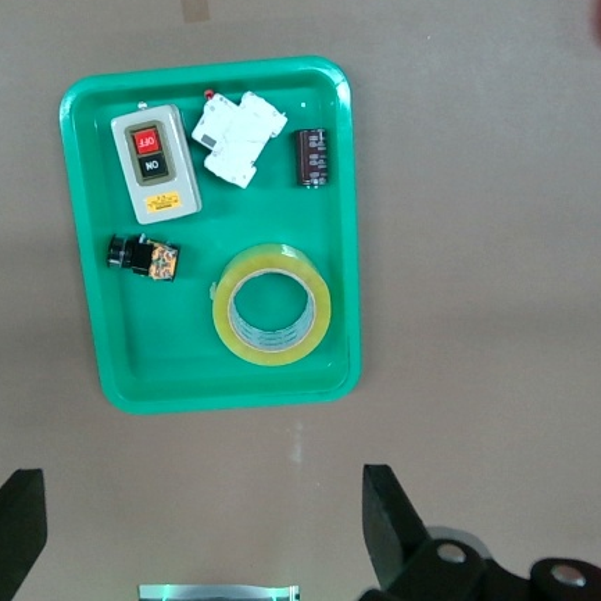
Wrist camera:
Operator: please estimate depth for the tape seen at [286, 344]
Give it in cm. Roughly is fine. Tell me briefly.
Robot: Roughly 52 cm from the viewpoint.
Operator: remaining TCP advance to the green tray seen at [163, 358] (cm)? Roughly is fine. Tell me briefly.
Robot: 40 cm from the fingertips.
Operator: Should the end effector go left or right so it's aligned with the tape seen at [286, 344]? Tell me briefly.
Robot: Should be right.
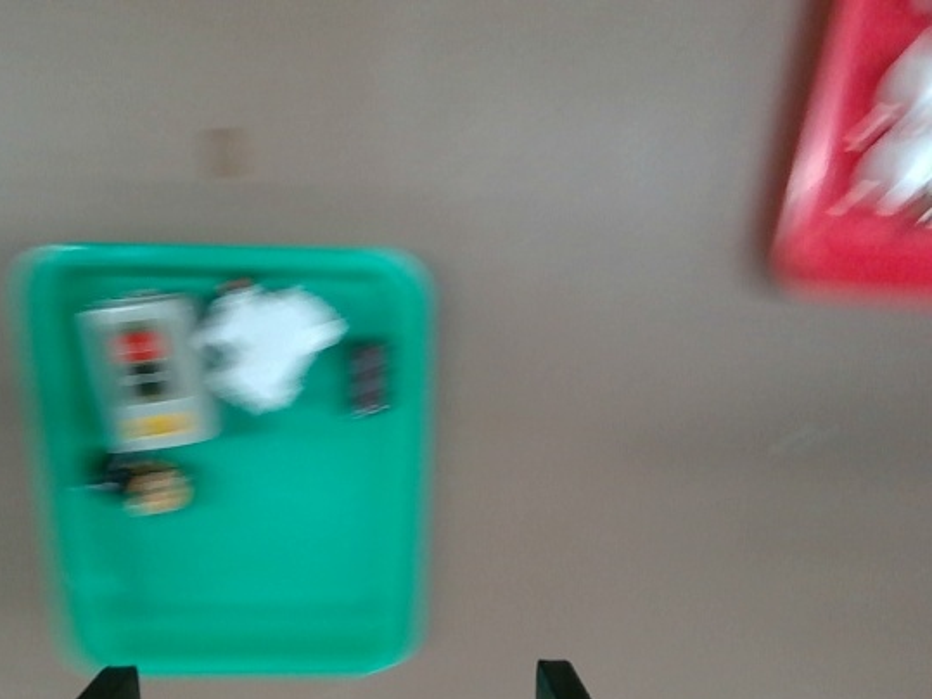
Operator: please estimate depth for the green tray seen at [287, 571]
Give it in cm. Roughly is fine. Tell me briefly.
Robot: Roughly 54 cm from the viewpoint.
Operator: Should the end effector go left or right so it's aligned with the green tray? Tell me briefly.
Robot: Should be left.
